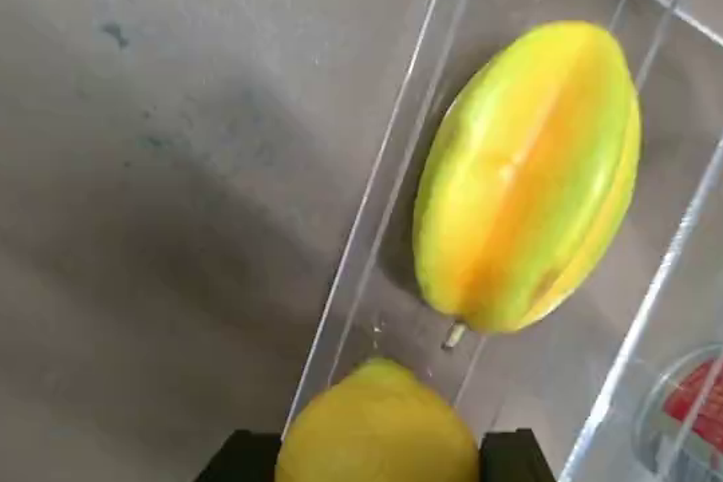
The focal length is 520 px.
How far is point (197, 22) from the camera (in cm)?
16.0
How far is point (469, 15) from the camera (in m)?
0.186
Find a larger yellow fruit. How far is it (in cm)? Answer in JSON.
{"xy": [528, 178], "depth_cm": 15.2}
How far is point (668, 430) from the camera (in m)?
0.159
